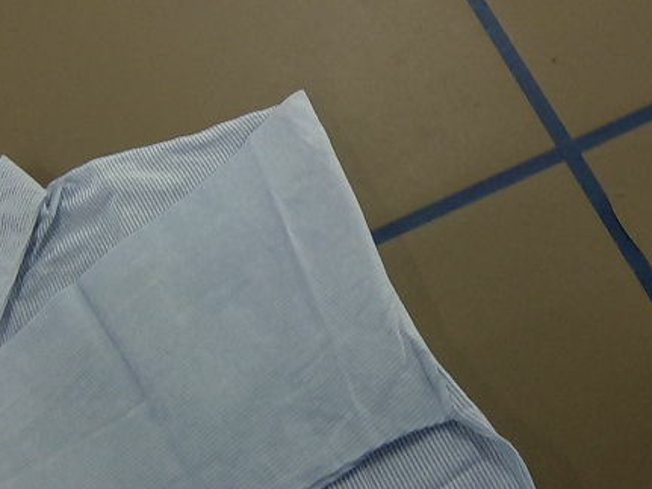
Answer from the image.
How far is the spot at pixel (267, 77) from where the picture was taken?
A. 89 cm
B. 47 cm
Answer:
B. 47 cm
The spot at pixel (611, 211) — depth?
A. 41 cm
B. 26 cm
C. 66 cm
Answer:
A. 41 cm
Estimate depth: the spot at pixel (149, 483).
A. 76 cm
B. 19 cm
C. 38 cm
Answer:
C. 38 cm
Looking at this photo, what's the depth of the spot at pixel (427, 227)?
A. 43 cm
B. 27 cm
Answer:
A. 43 cm
